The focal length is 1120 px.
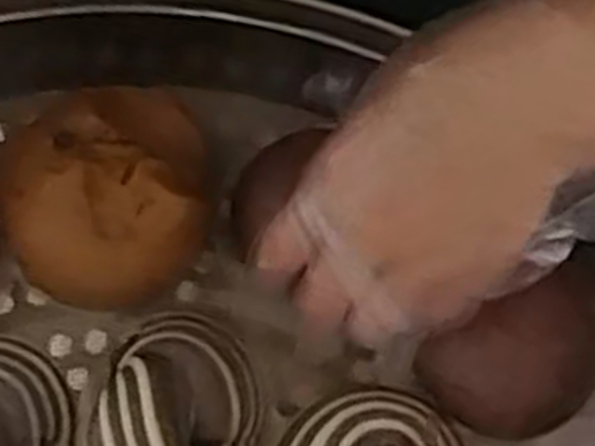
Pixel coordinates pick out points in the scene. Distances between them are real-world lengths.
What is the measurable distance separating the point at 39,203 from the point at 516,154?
0.183 metres

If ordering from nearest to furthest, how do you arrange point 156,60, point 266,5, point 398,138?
point 398,138 < point 266,5 < point 156,60

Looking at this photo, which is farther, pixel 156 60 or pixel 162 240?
pixel 156 60

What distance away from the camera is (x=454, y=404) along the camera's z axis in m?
0.455

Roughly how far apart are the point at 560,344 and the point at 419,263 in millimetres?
78

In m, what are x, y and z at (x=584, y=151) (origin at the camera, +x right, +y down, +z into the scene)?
(0.094, -0.024, 0.385)

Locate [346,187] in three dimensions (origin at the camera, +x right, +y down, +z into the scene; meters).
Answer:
(0.017, -0.013, 0.398)

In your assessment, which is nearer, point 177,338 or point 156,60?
point 177,338

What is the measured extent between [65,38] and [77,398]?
0.560 ft

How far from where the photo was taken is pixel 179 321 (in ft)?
1.462

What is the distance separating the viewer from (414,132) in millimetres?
385

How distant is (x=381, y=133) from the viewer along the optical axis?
0.390m

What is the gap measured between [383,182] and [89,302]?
0.144 metres

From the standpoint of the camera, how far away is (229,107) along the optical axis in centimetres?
50.3

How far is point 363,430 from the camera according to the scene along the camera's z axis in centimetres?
43.7

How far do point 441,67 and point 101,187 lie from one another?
142 millimetres

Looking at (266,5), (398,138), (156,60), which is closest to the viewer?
(398,138)

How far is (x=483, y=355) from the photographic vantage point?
447 mm

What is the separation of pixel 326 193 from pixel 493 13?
0.084m

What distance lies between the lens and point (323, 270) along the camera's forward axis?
0.413 m

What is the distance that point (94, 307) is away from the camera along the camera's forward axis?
18.41 inches

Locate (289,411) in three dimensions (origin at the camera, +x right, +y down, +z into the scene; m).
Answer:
(-0.004, 0.076, 0.459)
